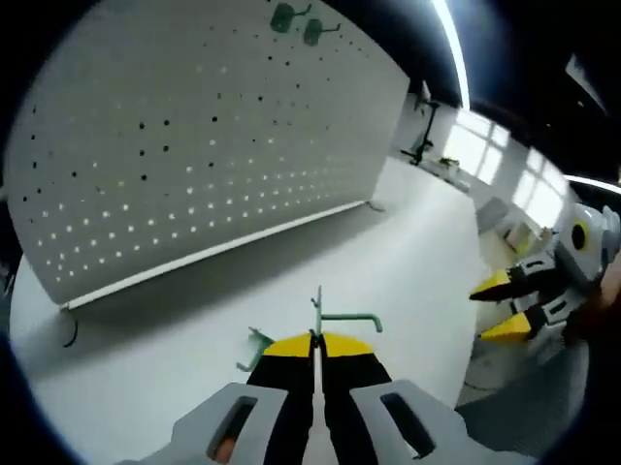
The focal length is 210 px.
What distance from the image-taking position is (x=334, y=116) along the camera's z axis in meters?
0.285

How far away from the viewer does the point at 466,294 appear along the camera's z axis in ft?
1.039

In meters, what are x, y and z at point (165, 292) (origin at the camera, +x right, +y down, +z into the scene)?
(-0.176, 0.065, 0.192)

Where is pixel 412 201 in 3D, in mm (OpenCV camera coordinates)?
(362, -130, 690)

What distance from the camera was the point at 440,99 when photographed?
350.2 cm

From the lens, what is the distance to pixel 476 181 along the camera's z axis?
3483mm

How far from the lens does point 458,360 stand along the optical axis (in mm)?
194

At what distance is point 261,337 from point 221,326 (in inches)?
1.79

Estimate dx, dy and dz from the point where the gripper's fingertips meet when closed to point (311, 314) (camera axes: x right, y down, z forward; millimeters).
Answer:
(0, 39, 105)

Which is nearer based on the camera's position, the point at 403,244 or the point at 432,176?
the point at 403,244

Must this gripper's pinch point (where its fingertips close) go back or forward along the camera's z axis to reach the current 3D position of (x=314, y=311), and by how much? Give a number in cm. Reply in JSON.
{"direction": "forward", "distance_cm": 10.8}

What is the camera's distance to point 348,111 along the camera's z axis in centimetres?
30.0

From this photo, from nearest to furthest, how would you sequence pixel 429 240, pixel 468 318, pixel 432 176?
pixel 468 318 → pixel 429 240 → pixel 432 176

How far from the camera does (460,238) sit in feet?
1.764

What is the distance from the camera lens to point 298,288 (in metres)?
0.256

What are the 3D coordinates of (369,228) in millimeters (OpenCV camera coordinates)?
(118, -20, 432)

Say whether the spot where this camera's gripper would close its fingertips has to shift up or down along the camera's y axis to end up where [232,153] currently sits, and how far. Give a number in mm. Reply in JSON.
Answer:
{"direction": "up", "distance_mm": 146}

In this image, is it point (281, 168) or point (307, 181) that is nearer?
point (281, 168)

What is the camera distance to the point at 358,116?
0.323 m

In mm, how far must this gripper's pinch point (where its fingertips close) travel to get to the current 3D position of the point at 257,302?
119

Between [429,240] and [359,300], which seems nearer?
[359,300]

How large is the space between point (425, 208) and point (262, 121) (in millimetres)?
654

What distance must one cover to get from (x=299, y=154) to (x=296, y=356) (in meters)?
0.268

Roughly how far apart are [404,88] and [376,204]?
1.082ft

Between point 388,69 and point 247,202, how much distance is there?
1.244ft

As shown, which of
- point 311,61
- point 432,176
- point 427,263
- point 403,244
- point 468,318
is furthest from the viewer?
point 432,176

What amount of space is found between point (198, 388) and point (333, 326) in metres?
0.160
